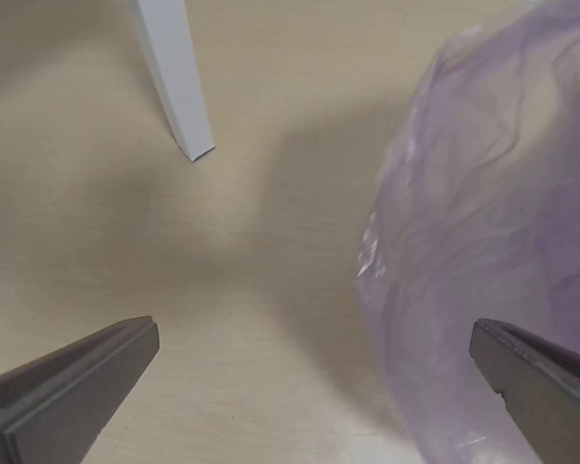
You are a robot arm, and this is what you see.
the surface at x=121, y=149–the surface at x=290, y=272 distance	18.6 cm
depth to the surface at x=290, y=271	27.2 cm
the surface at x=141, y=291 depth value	25.9 cm
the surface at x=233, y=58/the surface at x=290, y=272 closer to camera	The surface at x=290, y=272
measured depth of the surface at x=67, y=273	25.7 cm
